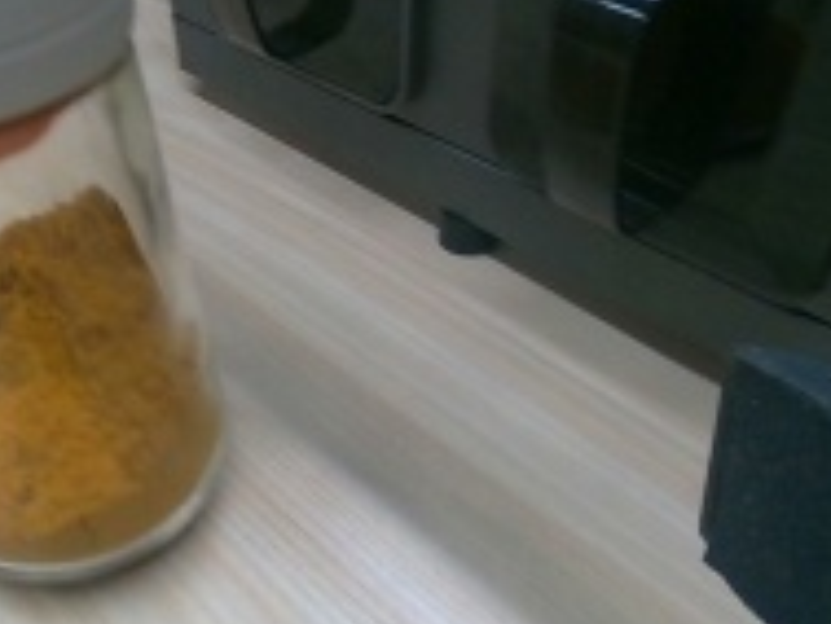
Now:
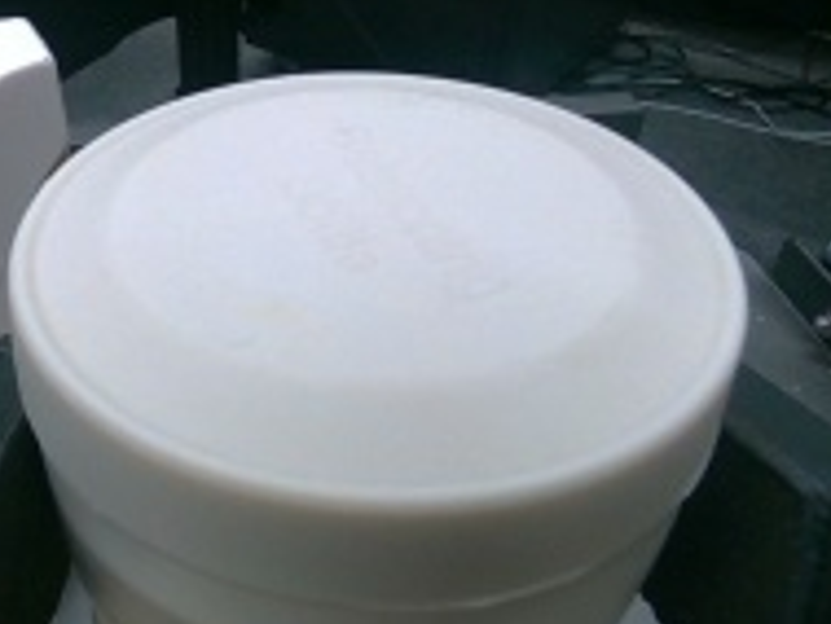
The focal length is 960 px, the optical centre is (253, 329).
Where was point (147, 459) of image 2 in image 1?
moved
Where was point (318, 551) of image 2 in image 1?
on the gripper
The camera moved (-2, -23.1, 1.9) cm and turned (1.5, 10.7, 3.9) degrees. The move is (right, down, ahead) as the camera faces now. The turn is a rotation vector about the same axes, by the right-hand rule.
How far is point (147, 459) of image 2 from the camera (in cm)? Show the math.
Match in image 1: it moved, so can't triangulate
Depth ≈ 5.4 cm
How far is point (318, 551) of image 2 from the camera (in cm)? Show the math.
Match in image 1: it moves with the camera, so can't triangulate
Depth ≈ 5.3 cm
